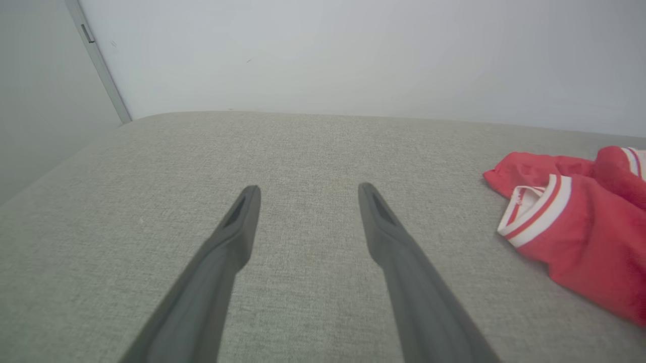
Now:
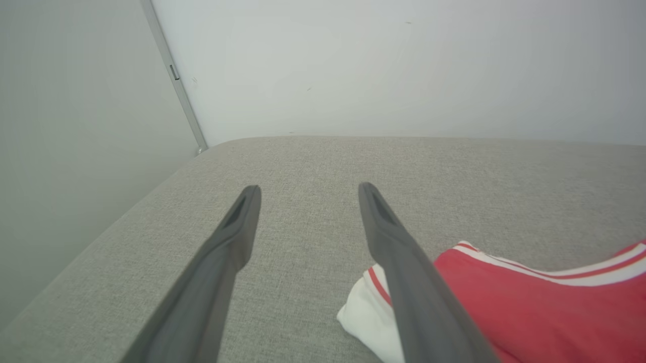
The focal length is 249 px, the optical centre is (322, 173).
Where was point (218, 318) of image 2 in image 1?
on the gripper
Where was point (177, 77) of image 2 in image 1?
[92, 40]
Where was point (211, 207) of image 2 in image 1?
[115, 187]
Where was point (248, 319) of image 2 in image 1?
[141, 312]
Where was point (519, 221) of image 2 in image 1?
[442, 196]
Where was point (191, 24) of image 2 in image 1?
out of view
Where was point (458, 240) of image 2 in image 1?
hidden
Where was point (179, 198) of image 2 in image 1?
[78, 177]
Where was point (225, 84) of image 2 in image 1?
[151, 50]
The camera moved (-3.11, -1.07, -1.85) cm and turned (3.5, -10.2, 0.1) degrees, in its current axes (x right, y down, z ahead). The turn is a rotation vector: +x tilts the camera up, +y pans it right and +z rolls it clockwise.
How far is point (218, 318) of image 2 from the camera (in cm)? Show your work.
Match in image 1: it moves with the camera, so can't triangulate
Depth ≈ 6.4 cm
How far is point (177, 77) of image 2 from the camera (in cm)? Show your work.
Match in image 1: (92, 40)
Lens distortion: too large to triangulate
Depth ≈ 63.1 cm
